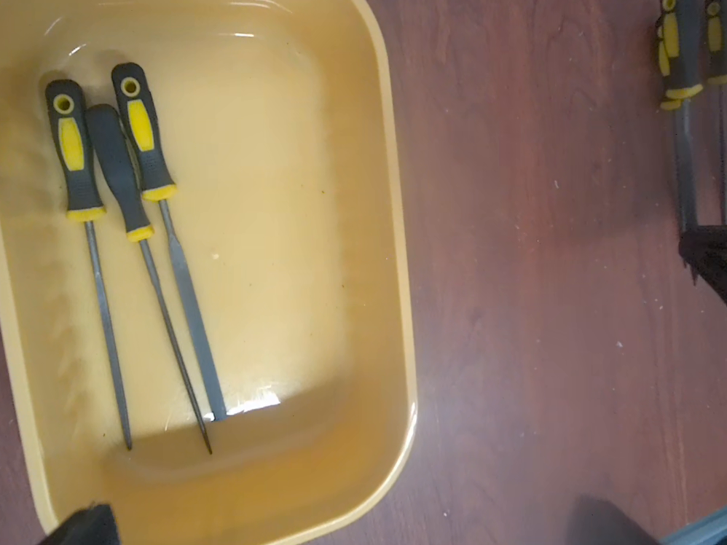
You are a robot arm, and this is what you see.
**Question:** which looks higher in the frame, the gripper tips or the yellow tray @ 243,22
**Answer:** the yellow tray @ 243,22

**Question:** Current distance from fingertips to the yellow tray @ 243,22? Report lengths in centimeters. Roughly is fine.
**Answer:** 23cm

